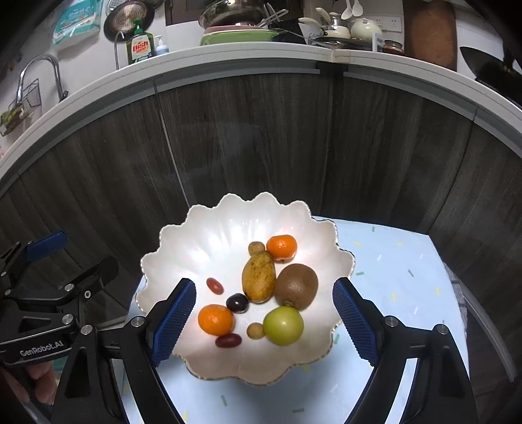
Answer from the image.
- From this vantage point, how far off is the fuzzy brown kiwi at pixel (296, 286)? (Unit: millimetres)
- 230 millimetres
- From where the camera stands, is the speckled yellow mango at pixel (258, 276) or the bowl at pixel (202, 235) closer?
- The speckled yellow mango
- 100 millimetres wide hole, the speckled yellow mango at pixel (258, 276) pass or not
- Yes
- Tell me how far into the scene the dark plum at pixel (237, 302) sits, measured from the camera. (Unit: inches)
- 9.5 inches
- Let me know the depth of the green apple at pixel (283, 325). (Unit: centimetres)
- 19.9 centimetres
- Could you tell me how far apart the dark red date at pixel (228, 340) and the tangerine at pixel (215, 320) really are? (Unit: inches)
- 1.2 inches
